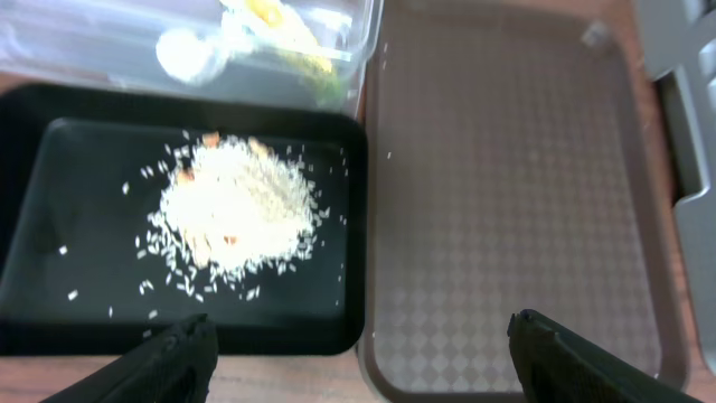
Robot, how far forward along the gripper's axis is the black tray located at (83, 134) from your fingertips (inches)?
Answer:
8.6 inches.
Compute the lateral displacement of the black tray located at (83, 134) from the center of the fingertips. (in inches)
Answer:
Left by 8.9 inches.
